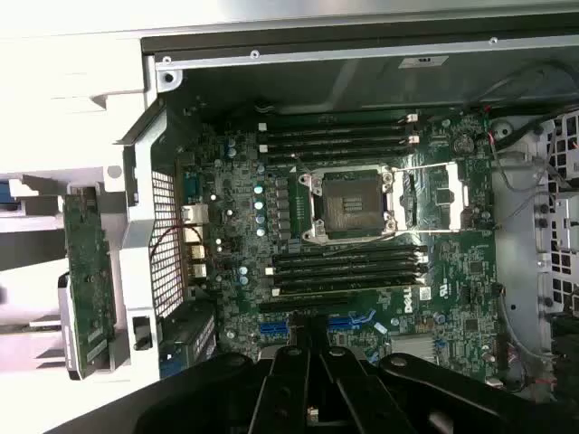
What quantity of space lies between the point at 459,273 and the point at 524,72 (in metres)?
0.188

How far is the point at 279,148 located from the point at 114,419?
11.68 inches

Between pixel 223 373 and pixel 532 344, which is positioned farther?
pixel 532 344

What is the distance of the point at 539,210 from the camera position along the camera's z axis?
370mm

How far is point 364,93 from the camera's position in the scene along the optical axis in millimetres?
304

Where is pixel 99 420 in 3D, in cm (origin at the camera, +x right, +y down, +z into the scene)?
(-3.9, 4.2, 7.3)

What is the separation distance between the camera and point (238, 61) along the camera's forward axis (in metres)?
0.202

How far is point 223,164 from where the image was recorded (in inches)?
13.76

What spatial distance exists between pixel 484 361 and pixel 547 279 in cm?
10.9

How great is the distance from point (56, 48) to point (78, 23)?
0.020 m

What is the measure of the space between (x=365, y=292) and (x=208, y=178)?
0.631 ft

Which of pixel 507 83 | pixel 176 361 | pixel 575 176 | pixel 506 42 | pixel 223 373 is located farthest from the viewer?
pixel 575 176

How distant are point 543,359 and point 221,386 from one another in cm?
39.6

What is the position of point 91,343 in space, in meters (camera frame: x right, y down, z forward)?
(-0.173, 0.107, 0.309)

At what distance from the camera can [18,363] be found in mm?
363

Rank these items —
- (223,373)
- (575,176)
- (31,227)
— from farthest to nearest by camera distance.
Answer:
1. (31,227)
2. (575,176)
3. (223,373)

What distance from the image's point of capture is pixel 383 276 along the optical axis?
13.87 inches

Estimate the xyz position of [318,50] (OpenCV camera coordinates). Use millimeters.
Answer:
(17, -98, 202)

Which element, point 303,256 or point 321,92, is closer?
point 321,92

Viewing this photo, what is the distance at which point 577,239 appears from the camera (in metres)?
0.276

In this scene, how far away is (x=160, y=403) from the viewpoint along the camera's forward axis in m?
0.081

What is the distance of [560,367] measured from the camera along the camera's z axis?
1.028 ft

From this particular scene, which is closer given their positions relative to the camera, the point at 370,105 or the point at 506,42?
the point at 506,42
